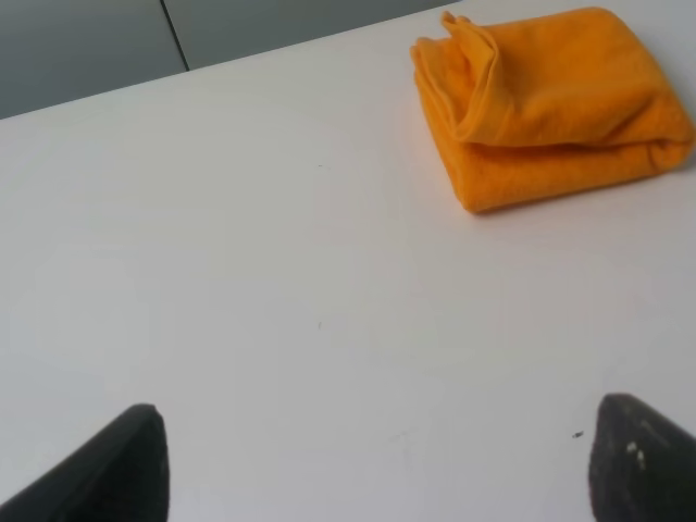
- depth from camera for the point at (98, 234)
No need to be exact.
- about 52 centimeters
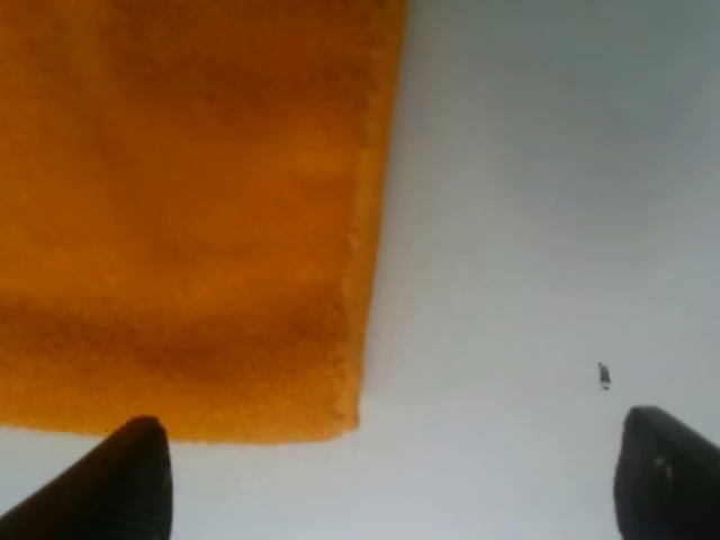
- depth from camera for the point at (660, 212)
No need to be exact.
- about 16 centimeters
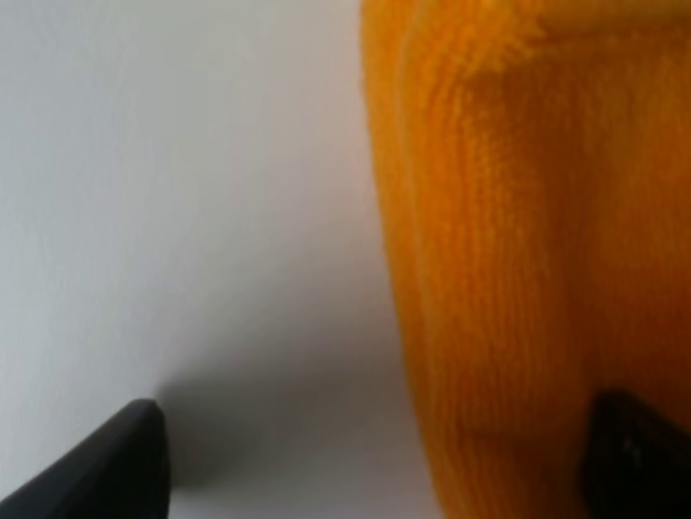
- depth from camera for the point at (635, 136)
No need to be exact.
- about 10 centimeters
